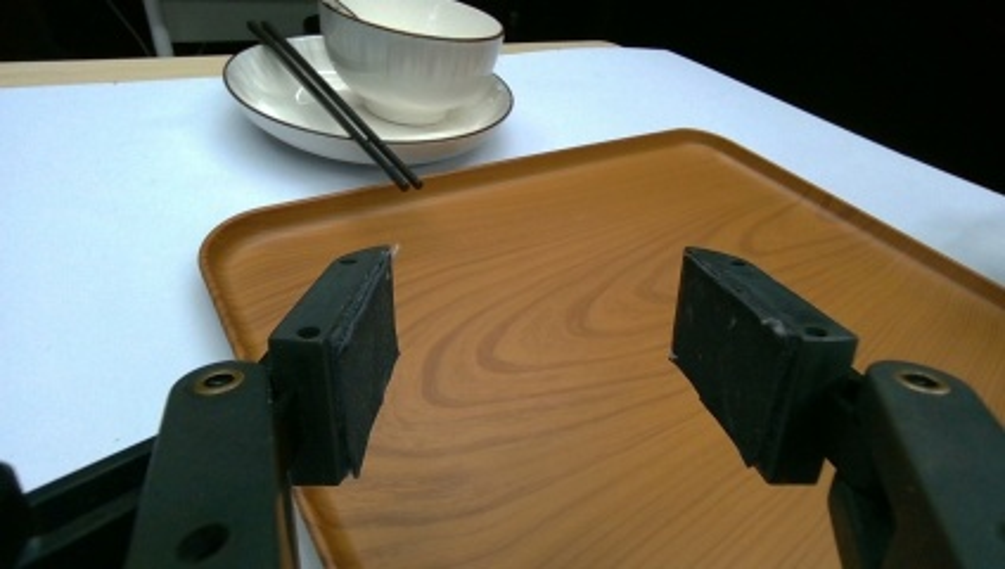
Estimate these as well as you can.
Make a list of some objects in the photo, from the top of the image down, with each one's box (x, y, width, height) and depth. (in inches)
white bowl: [318, 0, 185, 126]; 11.4 in
black chopstick: [249, 21, 173, 169]; 10.2 in
white plate: [223, 36, 291, 128]; 13.2 in
brown wooden tray: [201, 130, 804, 439]; 7.5 in

